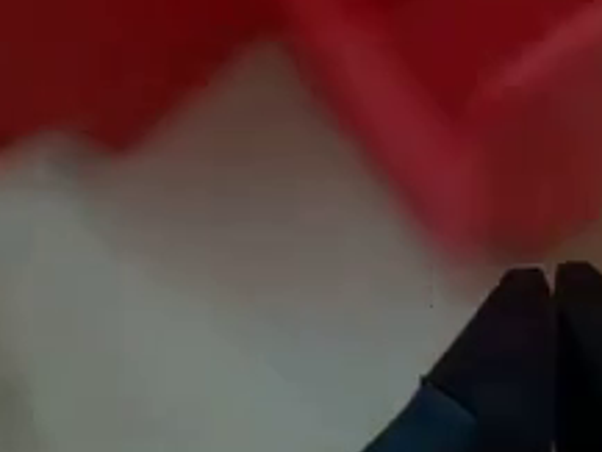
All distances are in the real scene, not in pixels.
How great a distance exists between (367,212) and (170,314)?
0.054 metres

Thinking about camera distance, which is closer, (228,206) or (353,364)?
(353,364)

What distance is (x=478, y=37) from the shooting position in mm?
232

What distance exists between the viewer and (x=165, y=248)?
0.784 feet

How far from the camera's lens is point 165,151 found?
9.82 inches

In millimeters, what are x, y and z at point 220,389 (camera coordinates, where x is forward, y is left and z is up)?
(221, 18, -38)

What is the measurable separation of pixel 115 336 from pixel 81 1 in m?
0.082

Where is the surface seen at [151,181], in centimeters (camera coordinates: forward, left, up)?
(24.7, 3.8, 1.2)

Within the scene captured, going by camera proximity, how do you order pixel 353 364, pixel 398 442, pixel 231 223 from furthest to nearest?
pixel 231 223
pixel 353 364
pixel 398 442

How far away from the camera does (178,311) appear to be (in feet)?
0.759

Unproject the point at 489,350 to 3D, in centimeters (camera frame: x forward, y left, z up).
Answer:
(7.9, -1.7, -1.1)

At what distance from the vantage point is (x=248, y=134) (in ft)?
0.800

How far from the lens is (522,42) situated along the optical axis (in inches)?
8.95

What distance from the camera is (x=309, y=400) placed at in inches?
8.42

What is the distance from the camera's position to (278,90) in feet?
0.807

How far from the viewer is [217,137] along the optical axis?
0.809 ft

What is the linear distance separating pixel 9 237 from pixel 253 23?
0.281 ft

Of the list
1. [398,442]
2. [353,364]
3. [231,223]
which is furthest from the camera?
[231,223]

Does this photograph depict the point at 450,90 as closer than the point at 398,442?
No

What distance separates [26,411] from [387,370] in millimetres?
89

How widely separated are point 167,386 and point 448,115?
9.4 centimetres

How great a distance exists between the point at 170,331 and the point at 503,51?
10.9 cm
